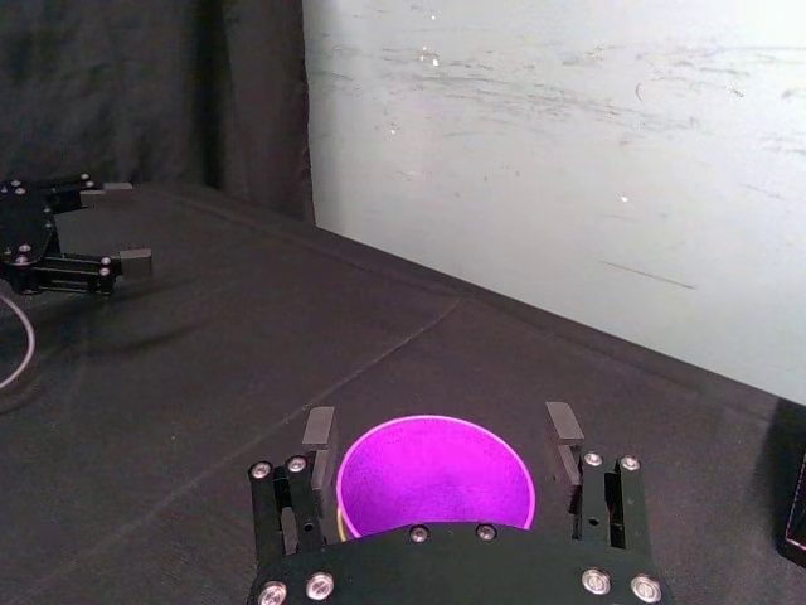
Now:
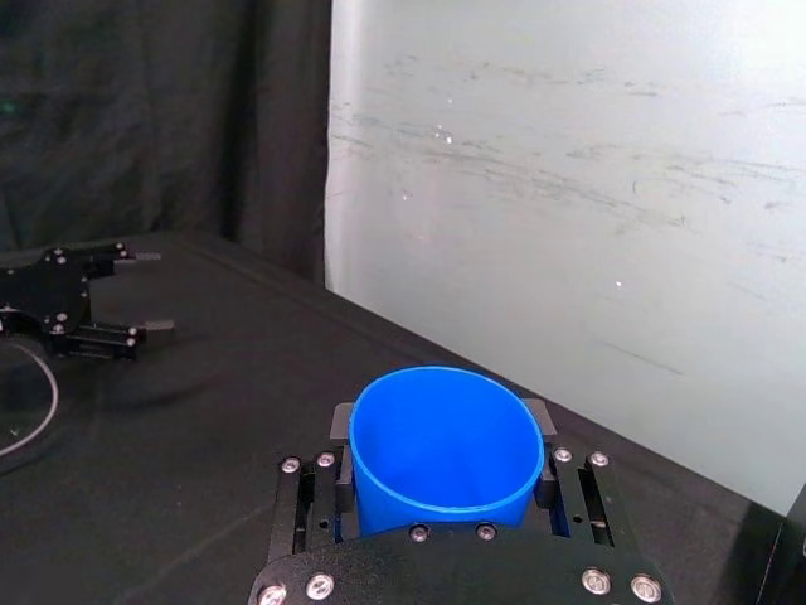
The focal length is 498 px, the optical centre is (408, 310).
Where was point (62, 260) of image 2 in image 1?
[20, 191]
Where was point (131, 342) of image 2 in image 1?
[105, 271]
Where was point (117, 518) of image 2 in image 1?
[108, 456]
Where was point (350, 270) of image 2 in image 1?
[342, 214]
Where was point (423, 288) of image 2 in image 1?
[419, 226]
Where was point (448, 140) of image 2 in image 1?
[435, 62]
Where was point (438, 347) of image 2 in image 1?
[439, 273]
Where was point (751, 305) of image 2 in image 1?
[767, 207]
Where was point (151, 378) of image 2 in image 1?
[137, 321]
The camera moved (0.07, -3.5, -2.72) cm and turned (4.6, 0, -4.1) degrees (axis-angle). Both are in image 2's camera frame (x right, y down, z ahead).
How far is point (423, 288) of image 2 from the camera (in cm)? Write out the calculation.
Same point in image 1: (419, 226)
Lens distortion: small
With the camera's turn undone = (419, 226) rotated by (-4.6, 0, 4.1) degrees = (423, 268)
Disparity in y = 268 - 288 = -20 px
Pixels from centre = 268 - 310 = -42 px
Depth = (focal length * move down - pixels from centre * move ahead) / disparity = (498 * (-3.5) - (-42) * (-2.72)) / (-20) = (-1743 - 114.24) / (-20) = -1857.24 / (-20) = 92.9 cm
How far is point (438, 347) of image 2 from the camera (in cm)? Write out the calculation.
Same point in image 1: (439, 273)
Lens distortion: small
With the camera's turn undone = (439, 273) rotated by (-4.6, 0, 4.1) degrees = (440, 315)
Disparity in y = 315 - 347 = -32 px
Pixels from centre = 315 - 310 = 5 px
Depth = (focal length * move down - pixels from centre * move ahead) / disparity = (498 * (-3.5) - 5 * (-2.72)) / (-32) = (-1743 - (-13.6)) / (-32) = -1729.4 / (-32) = 54.0 cm
